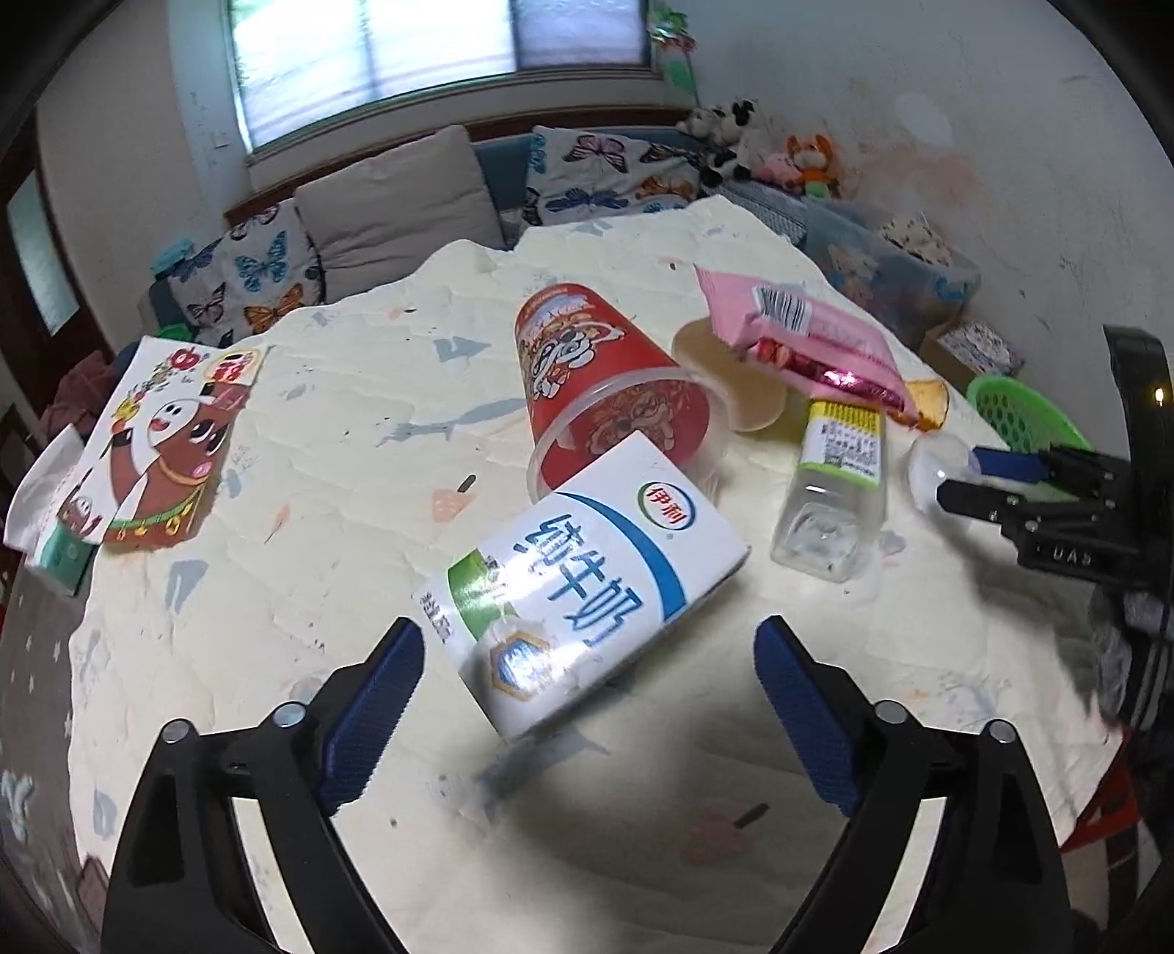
### Which side should I shove the pink packet near <825, 352> from, right or left, so it slides out of the frame across the more distant side edge? Format: JSON
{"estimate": "right"}

### Suppose the pink packet near <825, 352> is pushed on its left side, camera view. Does it slide toward the red cup? Format: JSON
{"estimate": "no"}

